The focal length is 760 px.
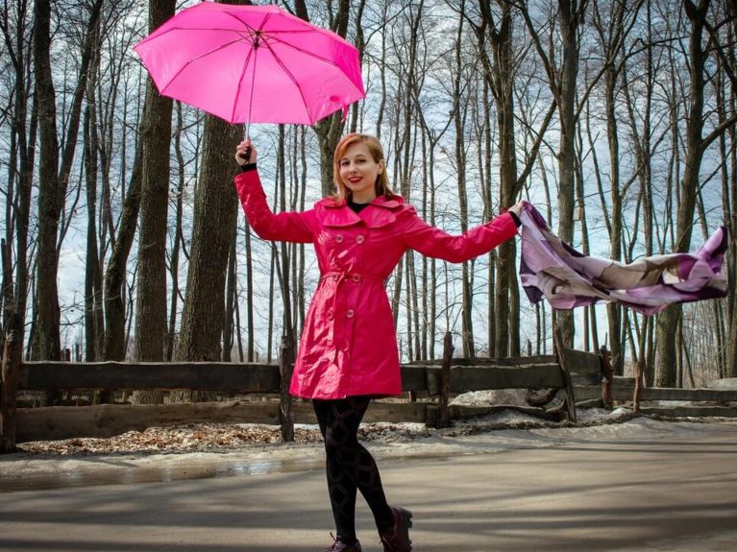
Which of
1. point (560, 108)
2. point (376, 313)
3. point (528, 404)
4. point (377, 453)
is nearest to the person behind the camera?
point (376, 313)

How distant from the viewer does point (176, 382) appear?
944cm

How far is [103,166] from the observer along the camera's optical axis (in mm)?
29647

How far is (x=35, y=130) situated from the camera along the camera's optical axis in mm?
23917

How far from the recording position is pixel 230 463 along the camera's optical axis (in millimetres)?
8232

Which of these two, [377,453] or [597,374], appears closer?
[377,453]

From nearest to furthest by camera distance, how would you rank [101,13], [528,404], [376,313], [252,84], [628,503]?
[376,313] < [252,84] < [628,503] < [528,404] < [101,13]

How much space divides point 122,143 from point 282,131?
754cm

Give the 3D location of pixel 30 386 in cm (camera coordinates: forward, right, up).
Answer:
(872, -387, -127)

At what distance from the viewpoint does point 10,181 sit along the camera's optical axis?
95.0 ft

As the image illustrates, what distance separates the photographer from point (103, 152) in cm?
2842

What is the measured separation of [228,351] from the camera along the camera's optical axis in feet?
80.4

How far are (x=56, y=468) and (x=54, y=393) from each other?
5440 millimetres

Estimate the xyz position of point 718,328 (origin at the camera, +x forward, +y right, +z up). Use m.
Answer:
(33.99, 15.56, -2.36)

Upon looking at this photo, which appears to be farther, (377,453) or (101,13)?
(101,13)

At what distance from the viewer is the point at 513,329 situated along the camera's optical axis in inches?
875

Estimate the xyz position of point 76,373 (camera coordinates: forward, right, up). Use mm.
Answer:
(8894, -3411, -1145)

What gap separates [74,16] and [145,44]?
1777 centimetres

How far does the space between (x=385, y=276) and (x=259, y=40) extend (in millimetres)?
1503

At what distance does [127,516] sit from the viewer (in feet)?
16.4

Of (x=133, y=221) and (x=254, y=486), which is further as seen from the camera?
(x=133, y=221)

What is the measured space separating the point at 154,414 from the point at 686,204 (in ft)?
51.2

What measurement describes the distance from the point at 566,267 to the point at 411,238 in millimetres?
1066
